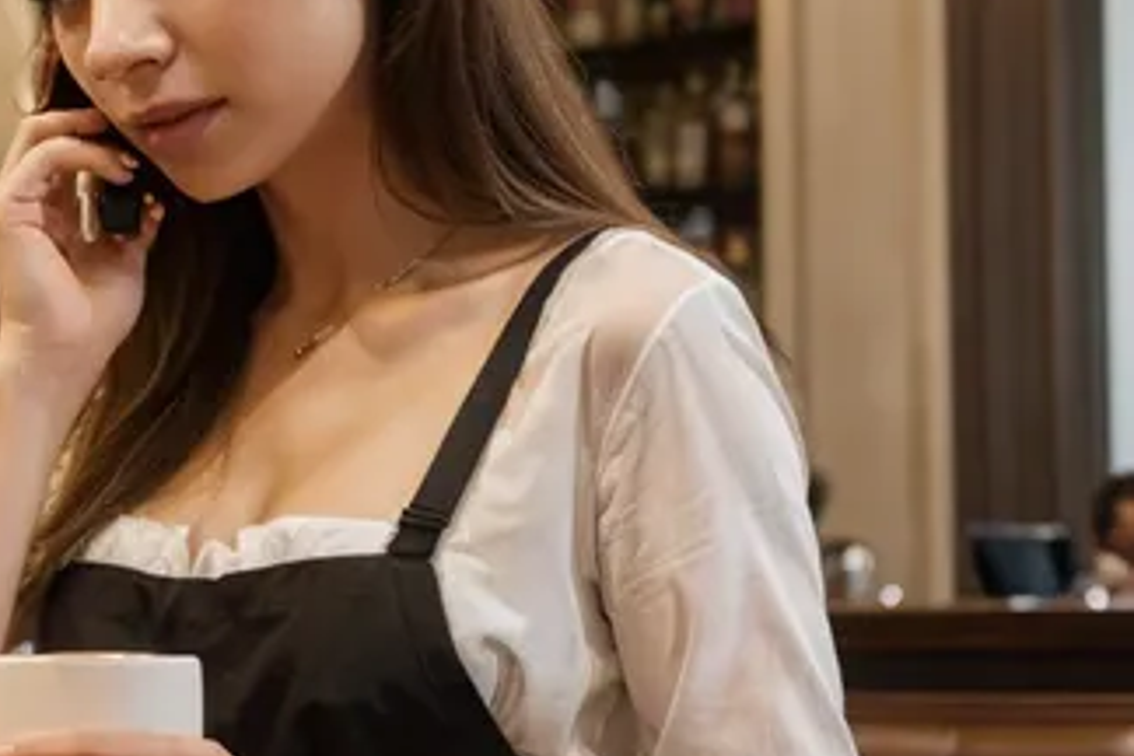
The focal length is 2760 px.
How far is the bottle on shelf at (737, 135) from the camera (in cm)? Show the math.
Edge pixels: (733, 61), (739, 192)
True size ≈ 30.5 cm
Size in pixels = √((739 − 733)² + (192 − 61)²) = 131 px
Depth = focal length × true size ÷ size in pixels = 2760 × 30.5 ÷ 131 = 642.6 cm
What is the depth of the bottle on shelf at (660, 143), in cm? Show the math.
Edge pixels: (660, 85), (656, 189)
True size ≈ 24.9 cm
Size in pixels = √((660 − 656)² + (189 − 85)²) = 104 px
Depth = focal length × true size ÷ size in pixels = 2760 × 24.9 ÷ 104 = 660.8 cm
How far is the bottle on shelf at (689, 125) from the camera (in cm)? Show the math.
Edge pixels: (692, 76), (691, 191)
True size ≈ 27.1 cm
Size in pixels = √((692 − 691)² + (191 − 76)²) = 115 px
Depth = focal length × true size ÷ size in pixels = 2760 × 27.1 ÷ 115 = 650.4 cm
